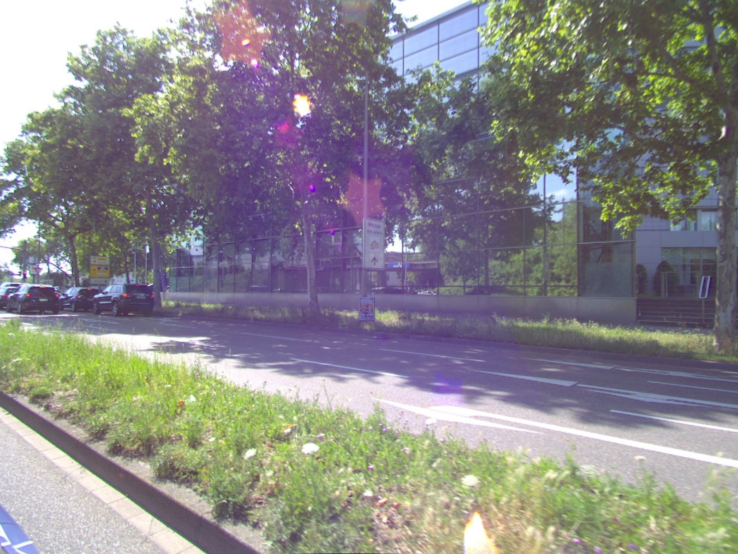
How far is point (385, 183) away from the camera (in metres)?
19.2

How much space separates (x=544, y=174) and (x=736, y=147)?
642cm

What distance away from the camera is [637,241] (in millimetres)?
20563

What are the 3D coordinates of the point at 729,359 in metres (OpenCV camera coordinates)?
(7.61, 1.69, 10.06)

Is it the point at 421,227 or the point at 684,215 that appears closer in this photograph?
the point at 684,215

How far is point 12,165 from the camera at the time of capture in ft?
118

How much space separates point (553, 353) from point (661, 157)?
7.04 meters

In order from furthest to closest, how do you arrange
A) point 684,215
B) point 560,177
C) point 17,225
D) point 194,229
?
point 17,225
point 194,229
point 560,177
point 684,215

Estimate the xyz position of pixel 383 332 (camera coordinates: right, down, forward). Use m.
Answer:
(0.50, 1.84, 15.87)

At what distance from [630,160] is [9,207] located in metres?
45.1

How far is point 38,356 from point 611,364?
1134 cm

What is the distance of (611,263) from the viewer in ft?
69.6

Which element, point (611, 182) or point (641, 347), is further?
point (611, 182)

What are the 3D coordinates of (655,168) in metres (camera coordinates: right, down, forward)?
(8.41, -3.10, 13.87)

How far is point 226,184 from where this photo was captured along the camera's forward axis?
68.3 feet

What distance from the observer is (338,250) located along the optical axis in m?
39.0

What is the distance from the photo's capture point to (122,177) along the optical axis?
2407 centimetres

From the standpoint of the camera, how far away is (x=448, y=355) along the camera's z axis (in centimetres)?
1131

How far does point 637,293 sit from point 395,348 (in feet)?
44.7

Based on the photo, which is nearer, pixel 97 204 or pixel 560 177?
pixel 560 177

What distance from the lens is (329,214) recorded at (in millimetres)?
19174

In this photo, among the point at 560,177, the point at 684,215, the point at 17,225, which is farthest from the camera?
the point at 17,225

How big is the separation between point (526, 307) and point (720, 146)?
531 inches
